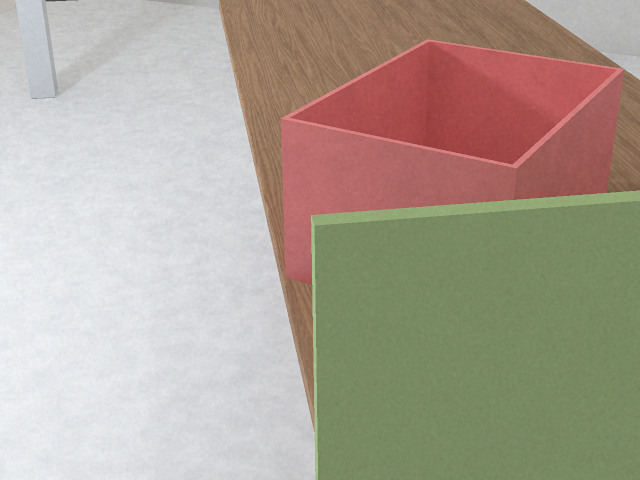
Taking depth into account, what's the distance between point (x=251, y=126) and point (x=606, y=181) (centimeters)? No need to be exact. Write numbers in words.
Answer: Sixty-seven centimetres
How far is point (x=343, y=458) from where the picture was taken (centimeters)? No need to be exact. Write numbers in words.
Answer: Ninety centimetres
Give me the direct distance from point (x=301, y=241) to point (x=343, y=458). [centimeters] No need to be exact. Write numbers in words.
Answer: Thirty-seven centimetres
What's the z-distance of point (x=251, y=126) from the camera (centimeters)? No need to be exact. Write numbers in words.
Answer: One hundred seventy-four centimetres
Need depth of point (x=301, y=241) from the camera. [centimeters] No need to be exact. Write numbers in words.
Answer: One hundred twenty centimetres
